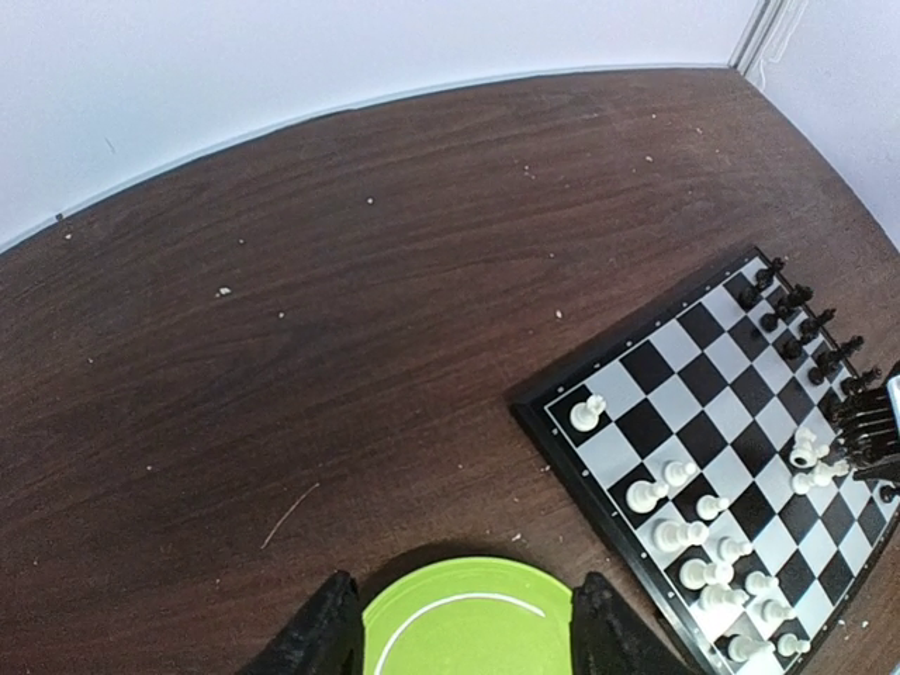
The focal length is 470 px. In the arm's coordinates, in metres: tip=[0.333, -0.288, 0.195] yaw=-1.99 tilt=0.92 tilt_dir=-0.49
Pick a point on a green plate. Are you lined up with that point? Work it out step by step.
Green plate: at (464, 615)
Spot straight below the gripper: (441, 588)
Gap right in the image ≈ 0.014 m
Gap up in the image ≈ -0.016 m
Image right, in the arm's axes = (cos(yaw), sin(yaw)) = (cos(-1.99), sin(-1.99)) = (-0.407, -0.913)
Image up, in the arm's axes = (-sin(yaw), cos(yaw)) = (0.913, -0.407)
Move = gap right × image right + gap up × image up = 0.014 × (-0.407, -0.913) + (-0.016) × (0.913, -0.407) = (-0.020, -0.006) m
New position = tip + move = (0.333, -0.288) + (-0.020, -0.006) = (0.313, -0.294) m
Distance to move = √((-0.020)² + (-0.006)²) = 0.021 m
Lined up (within 0.02 m)? 0.021 ≥ 0.02, so no
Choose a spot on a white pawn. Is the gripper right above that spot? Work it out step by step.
White pawn: at (585, 414)
Spot straight below the gripper: (441, 588)
Gap right in the image ≈ 0.086 m
Gap up in the image ≈ 0.103 m
Image right, in the arm's axes = (cos(yaw), sin(yaw)) = (cos(-1.99), sin(-1.99)) = (-0.407, -0.913)
Image up, in the arm's axes = (-sin(yaw), cos(yaw)) = (0.913, -0.407)
Move = gap right × image right + gap up × image up = 0.086 × (-0.407, -0.913) + 0.103 × (0.913, -0.407) = (0.059, -0.120) m
New position = tip + move = (0.333, -0.288) + (0.059, -0.120) = (0.392, -0.408) m
Distance to move = √(0.059² + (-0.120)²) = 0.134 m
Lined up (within 0.02 m)? 0.134 ≥ 0.02, so no
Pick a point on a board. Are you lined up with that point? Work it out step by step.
Board: at (698, 387)
Spot straight below the gripper: (441, 588)
Gap right in the image ≈ 0.176 m
Gap up in the image ≈ 0.124 m
Image right, in the arm's axes = (cos(yaw), sin(yaw)) = (cos(-1.99), sin(-1.99)) = (-0.407, -0.913)
Image up, in the arm's axes = (-sin(yaw), cos(yaw)) = (0.913, -0.407)
Move = gap right × image right + gap up × image up = 0.176 × (-0.407, -0.913) + 0.124 × (0.913, -0.407) = (0.042, -0.211) m
New position = tip + move = (0.333, -0.288) + (0.042, -0.211) = (0.375, -0.499) m
Distance to move = √(0.042² + (-0.211)²) = 0.215 m
Lined up (within 0.02 m)? 0.215 ≥ 0.02, so no
